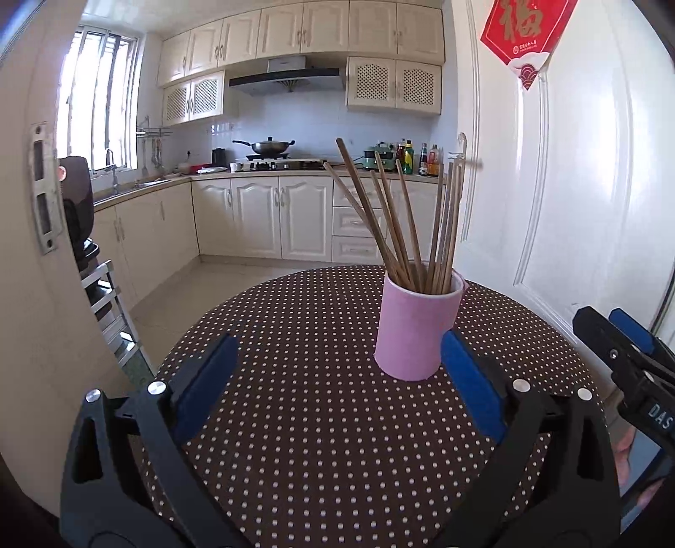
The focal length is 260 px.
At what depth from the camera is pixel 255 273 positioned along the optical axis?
6.336 ft

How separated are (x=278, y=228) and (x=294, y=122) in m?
0.985

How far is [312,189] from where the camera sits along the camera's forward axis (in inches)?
69.72

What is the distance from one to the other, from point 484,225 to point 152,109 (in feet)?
8.819

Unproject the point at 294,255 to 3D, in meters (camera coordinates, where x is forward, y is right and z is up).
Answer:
(1.988, -0.353, 0.046)

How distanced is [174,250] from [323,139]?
5.025 feet

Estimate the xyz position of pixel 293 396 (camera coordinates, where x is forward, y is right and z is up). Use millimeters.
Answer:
(223, -44, -129)

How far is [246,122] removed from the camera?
205.0cm

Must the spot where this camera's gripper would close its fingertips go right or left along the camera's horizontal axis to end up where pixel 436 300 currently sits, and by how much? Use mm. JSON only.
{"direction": "right", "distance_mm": 81}

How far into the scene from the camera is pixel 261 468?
0.150m

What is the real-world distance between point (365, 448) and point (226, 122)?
8.624ft

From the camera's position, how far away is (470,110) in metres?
0.659

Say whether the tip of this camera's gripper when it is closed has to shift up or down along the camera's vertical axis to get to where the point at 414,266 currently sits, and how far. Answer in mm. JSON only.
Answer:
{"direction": "up", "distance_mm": 30}

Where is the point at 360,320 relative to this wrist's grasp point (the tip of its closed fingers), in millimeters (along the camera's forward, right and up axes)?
(216, 28, -45)

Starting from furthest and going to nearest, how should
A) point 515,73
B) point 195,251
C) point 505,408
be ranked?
point 195,251 → point 515,73 → point 505,408

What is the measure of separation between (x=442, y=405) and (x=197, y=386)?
0.221 meters

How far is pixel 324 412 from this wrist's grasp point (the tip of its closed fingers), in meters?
0.130

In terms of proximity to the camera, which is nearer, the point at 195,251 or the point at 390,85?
the point at 390,85

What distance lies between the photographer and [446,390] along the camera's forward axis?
22.8 cm

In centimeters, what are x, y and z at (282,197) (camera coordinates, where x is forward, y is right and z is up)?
(180.9, -41.2, 46.1)

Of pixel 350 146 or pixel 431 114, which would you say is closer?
pixel 431 114

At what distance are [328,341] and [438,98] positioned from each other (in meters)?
2.070

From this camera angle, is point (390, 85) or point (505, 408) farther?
point (390, 85)

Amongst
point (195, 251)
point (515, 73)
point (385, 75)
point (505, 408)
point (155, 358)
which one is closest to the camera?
point (505, 408)

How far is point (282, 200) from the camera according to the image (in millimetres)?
1815

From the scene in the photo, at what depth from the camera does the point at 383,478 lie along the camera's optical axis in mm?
146

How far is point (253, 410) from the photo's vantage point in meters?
0.204
